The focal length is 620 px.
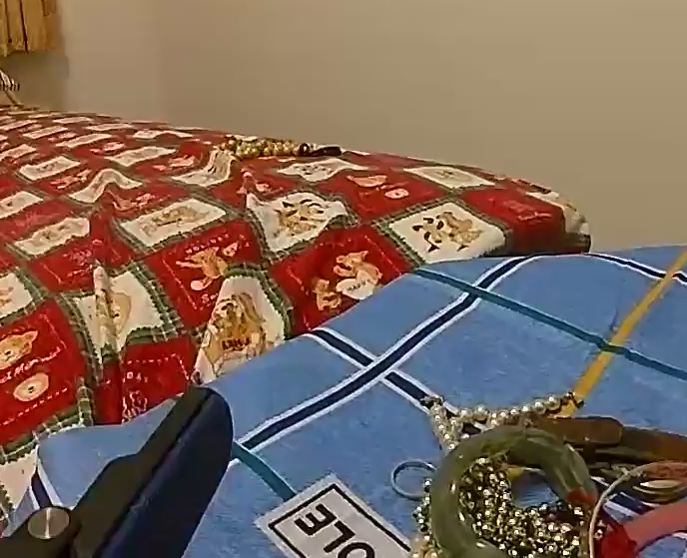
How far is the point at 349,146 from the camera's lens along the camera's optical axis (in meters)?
1.752

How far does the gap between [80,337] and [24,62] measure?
2.040 m

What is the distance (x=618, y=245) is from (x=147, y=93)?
1800 millimetres

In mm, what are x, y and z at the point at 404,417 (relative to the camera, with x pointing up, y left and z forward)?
(-58, -24, 252)

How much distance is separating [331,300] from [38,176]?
533mm

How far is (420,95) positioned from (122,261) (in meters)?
1.264

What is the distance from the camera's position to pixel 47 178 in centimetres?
70.3

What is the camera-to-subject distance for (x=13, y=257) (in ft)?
1.502

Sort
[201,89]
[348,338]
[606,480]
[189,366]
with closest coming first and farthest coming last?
[606,480], [348,338], [189,366], [201,89]

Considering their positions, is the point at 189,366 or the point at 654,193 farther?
the point at 654,193

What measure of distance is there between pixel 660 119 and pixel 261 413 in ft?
4.037

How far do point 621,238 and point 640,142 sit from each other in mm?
246

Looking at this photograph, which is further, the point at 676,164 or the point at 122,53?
the point at 122,53

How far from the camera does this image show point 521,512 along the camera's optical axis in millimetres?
183

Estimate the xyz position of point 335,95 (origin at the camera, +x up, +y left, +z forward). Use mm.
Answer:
(523, 34, 1716)

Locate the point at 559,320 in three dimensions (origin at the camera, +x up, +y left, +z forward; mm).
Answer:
(-22, -106, 290)

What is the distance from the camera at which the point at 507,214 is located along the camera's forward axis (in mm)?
490

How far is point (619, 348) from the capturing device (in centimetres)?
26.8

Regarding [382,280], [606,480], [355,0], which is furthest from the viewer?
[355,0]

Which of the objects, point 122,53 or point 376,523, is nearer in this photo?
point 376,523

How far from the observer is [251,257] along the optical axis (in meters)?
0.391

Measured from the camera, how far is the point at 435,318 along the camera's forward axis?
0.998 feet

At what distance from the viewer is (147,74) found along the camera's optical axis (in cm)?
221.5
